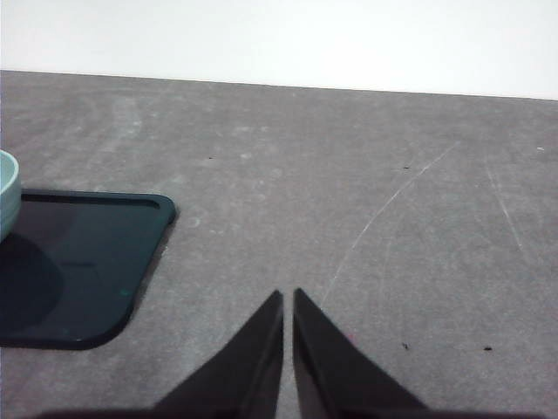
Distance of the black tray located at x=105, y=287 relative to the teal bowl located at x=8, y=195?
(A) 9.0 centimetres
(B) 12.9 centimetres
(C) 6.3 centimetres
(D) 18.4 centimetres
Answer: A
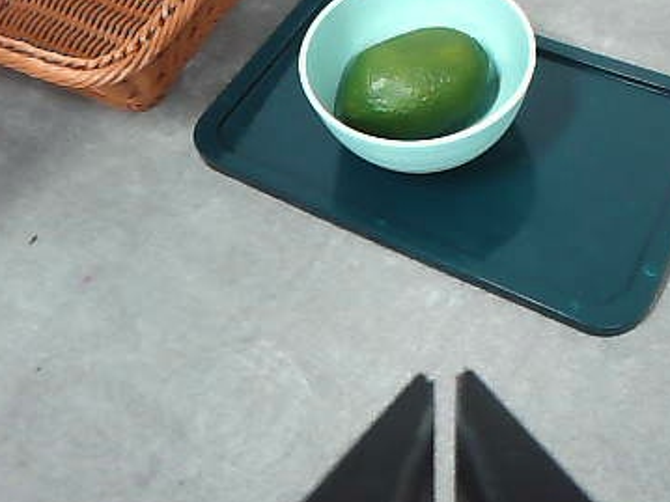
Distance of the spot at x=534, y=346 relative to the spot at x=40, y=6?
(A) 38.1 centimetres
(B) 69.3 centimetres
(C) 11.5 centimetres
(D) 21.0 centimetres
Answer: A
